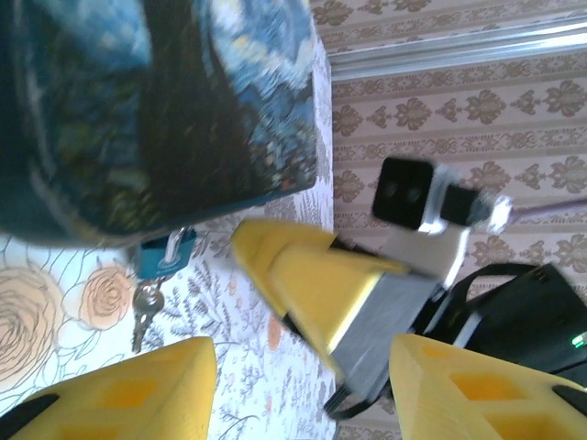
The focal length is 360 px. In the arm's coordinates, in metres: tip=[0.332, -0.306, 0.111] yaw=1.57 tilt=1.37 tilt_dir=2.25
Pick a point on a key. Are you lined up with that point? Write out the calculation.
Key: at (148, 302)
Spot straight below the gripper: (31, 342)
Gap right in the picture: about 0.057 m
Gap up in the picture: about 0.012 m
Picture right, in the arm's axes = (cos(yaw), sin(yaw)) = (cos(1.57), sin(1.57)) = (0.001, 1.000)
Picture up, in the arm's axes = (-sin(yaw), cos(yaw)) = (-1.000, 0.001)
Move = gap right * picture right + gap up * picture up = 0.057 * (0.001, 1.000) + 0.012 * (-1.000, 0.001) = (-0.012, 0.057) m
Goal = tip + move = (0.332, -0.306) + (-0.012, 0.057) = (0.320, -0.249) m
Distance to move = sqrt((-0.012)^2 + 0.057^2) = 0.058 m
Lined up (within 0.02 m)? 0.058 >= 0.02, so no
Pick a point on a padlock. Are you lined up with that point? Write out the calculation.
Padlock: at (161, 257)
Spot straight below the gripper: (31, 342)
Gap right in the picture: about 0.039 m
Gap up in the picture: about 0.032 m
Picture right, in the arm's axes = (cos(yaw), sin(yaw)) = (cos(1.57), sin(1.57)) = (0.001, 1.000)
Picture up, in the arm's axes = (-sin(yaw), cos(yaw)) = (-1.000, 0.001)
Move = gap right * picture right + gap up * picture up = 0.039 * (0.001, 1.000) + 0.032 * (-1.000, 0.001) = (-0.032, 0.039) m
Goal = tip + move = (0.332, -0.306) + (-0.032, 0.039) = (0.300, -0.267) m
Distance to move = sqrt((-0.032)^2 + 0.039^2) = 0.050 m
Lined up (within 0.02 m)? 0.050 >= 0.02, so no
